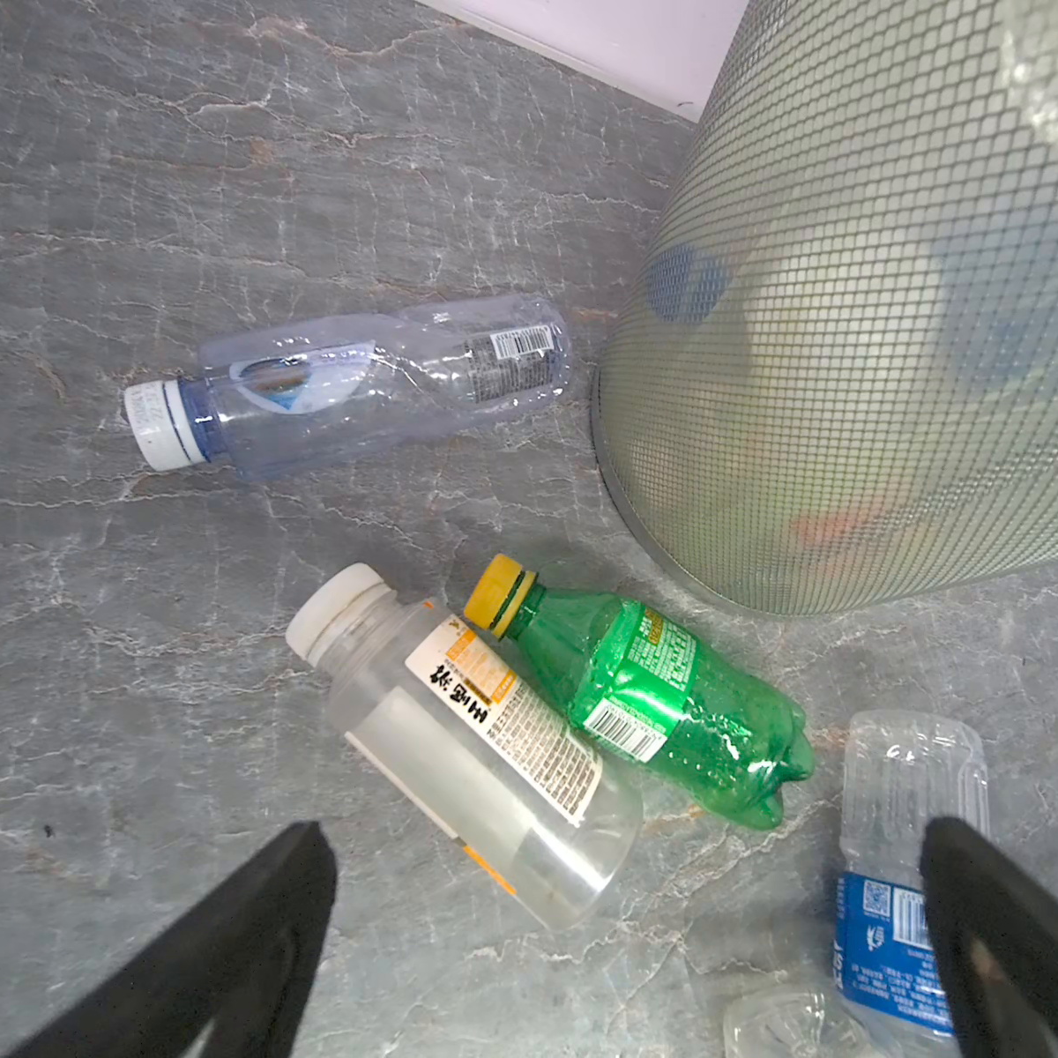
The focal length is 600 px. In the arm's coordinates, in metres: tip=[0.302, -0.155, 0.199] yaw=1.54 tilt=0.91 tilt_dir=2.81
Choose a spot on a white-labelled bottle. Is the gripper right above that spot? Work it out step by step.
White-labelled bottle: at (435, 711)
Where the gripper would land: (471, 820)
Offset right in the image ≈ -0.017 m
Offset up in the image ≈ 0.033 m
Image right, in the arm's axes = (cos(yaw), sin(yaw)) = (cos(1.54), sin(1.54)) = (0.031, 1.000)
Image up, in the arm's axes = (-sin(yaw), cos(yaw)) = (-1.000, 0.031)
Move = offset right · image right + offset up · image up = -0.017 · (0.031, 1.000) + 0.033 · (-1.000, 0.031) = (-0.034, -0.016) m
Goal = tip + move = (0.302, -0.155) + (-0.034, -0.016) = (0.268, -0.171) m
Length of the move = √((-0.034)² + (-0.016)²) = 0.038 m
Lined up (within 0.02 m)? 0.038 ≥ 0.02, so no
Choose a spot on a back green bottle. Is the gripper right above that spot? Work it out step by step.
Back green bottle: at (641, 685)
Where the gripper would land: (471, 820)
Offset right in the image ≈ 0.061 m
Offset up in the image ≈ 0.045 m
Image right, in the arm's axes = (cos(yaw), sin(yaw)) = (cos(1.54), sin(1.54)) = (0.031, 1.000)
Image up, in the arm's axes = (-sin(yaw), cos(yaw)) = (-1.000, 0.031)
Move = offset right · image right + offset up · image up = 0.061 · (0.031, 1.000) + 0.045 · (-1.000, 0.031) = (-0.043, 0.062) m
Goal = tip + move = (0.302, -0.155) + (-0.043, 0.062) = (0.259, -0.093) m
Length of the move = √((-0.043)² + 0.062²) = 0.075 m
Lined up (within 0.02 m)? 0.075 ≥ 0.02, so no
